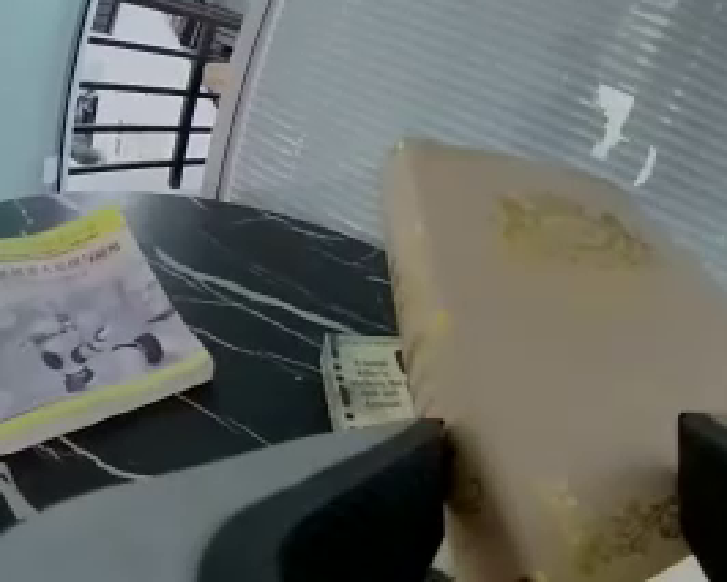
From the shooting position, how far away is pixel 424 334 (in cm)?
11.8

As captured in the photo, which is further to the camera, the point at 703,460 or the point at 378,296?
the point at 378,296

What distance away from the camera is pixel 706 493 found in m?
0.063

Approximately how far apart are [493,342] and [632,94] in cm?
56.9

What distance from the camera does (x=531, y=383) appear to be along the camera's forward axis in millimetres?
102

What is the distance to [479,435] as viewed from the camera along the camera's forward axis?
0.325ft

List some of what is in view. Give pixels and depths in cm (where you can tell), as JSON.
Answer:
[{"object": "small printed card", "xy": [364, 381], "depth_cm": 39.4}, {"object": "yellow-green cover", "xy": [77, 326]}]

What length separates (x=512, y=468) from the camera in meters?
0.092

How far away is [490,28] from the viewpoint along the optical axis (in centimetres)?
55.1

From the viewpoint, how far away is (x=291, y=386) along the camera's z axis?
0.420 m

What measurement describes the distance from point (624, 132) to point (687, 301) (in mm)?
500

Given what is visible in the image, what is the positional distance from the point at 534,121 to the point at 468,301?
0.553m

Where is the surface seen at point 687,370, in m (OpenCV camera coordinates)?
(0.096, 0.029, 0.102)

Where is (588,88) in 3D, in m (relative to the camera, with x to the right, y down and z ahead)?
(0.307, -0.300, 0.494)

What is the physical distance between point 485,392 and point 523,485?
2.4 centimetres

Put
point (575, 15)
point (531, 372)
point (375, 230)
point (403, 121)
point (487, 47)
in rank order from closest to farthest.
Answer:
point (531, 372), point (575, 15), point (487, 47), point (403, 121), point (375, 230)

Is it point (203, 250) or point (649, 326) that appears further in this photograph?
point (203, 250)

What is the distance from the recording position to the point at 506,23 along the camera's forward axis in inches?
21.02
